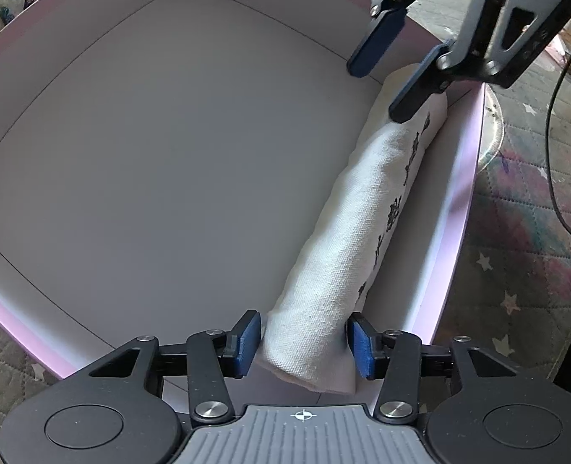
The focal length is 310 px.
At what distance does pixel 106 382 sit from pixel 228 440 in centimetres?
4.0

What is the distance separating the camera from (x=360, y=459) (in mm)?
48

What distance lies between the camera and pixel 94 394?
2.44 inches

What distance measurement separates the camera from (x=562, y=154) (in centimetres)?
43.9

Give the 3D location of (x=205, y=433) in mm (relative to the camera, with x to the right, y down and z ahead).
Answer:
(-18, 43, 56)

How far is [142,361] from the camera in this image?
0.084m

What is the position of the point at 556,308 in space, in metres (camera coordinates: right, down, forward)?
(0.404, 0.111, 0.330)

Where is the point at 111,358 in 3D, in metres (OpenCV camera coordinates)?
(-0.056, 0.039, 0.084)

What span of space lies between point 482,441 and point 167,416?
0.070m

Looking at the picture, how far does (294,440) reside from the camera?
0.180 ft

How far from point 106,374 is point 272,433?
0.057 m

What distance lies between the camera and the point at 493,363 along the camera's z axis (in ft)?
0.251

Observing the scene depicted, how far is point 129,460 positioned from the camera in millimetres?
43

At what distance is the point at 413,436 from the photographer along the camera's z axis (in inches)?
2.04

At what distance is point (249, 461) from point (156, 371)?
5.3 centimetres

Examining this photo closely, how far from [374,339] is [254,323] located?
5.4 centimetres

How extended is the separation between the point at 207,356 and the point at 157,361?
1.8 cm

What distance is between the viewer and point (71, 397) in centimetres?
5.9
